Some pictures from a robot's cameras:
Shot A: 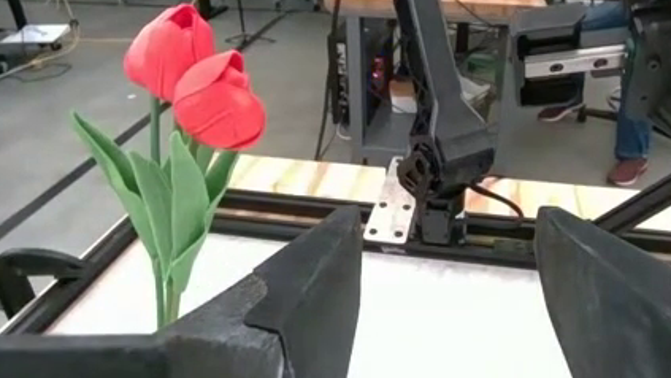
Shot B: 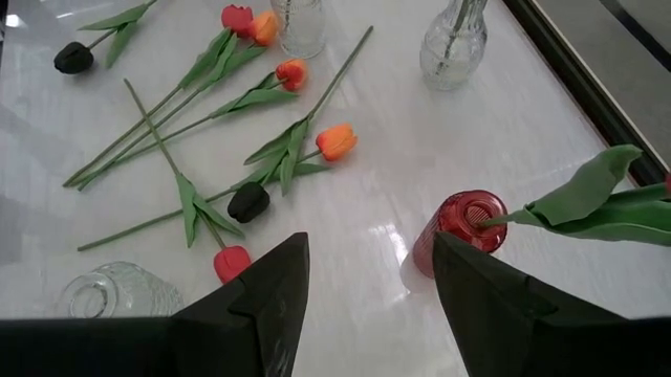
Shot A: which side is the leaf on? Left
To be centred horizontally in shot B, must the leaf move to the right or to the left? Right
